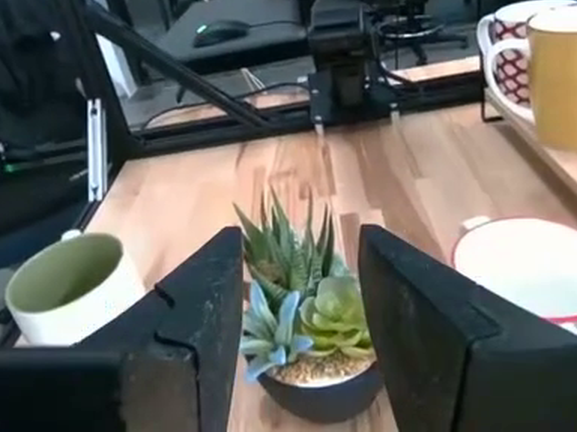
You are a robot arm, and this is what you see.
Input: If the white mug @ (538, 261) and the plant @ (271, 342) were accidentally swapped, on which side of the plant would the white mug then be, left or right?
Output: left
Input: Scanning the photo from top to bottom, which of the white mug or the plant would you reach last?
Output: the plant
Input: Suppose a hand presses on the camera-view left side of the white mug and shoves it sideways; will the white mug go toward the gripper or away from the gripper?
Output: away from the gripper
